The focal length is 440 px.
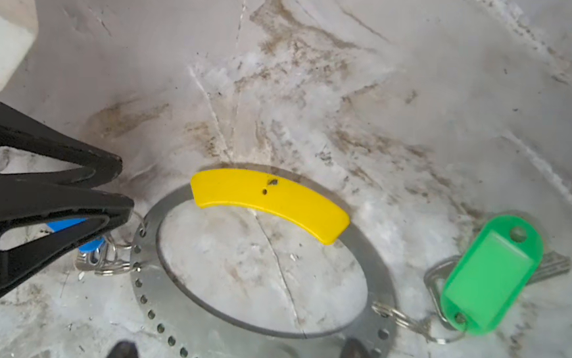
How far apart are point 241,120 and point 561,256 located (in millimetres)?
148

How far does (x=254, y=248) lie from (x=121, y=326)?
0.083 m

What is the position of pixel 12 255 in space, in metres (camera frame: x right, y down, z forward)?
(-0.127, 0.032, 0.199)

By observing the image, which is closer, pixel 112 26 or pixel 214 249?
pixel 214 249

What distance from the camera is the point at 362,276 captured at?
0.692ft

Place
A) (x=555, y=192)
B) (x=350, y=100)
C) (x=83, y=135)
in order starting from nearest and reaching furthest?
(x=555, y=192), (x=350, y=100), (x=83, y=135)

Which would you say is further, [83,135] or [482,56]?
[83,135]

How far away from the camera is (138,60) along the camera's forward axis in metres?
0.252

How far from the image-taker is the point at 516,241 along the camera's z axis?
0.637ft

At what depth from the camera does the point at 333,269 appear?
0.703ft

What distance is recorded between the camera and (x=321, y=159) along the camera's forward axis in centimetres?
22.0

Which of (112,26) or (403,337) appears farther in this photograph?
(112,26)

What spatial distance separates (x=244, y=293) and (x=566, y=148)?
0.499ft

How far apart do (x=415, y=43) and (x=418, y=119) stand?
35 mm

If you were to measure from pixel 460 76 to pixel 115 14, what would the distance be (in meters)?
0.202

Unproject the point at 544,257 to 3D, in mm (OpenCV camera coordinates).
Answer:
(101, 27, 195)

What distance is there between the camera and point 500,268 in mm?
194

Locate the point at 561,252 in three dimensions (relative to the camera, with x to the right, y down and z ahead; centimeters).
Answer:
(10.7, 2.5, 19.4)

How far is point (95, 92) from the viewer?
0.258 metres

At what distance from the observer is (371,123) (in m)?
0.216

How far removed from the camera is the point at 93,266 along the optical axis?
0.804 ft

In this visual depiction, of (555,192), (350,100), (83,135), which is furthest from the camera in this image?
(83,135)

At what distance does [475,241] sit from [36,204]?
0.182 m
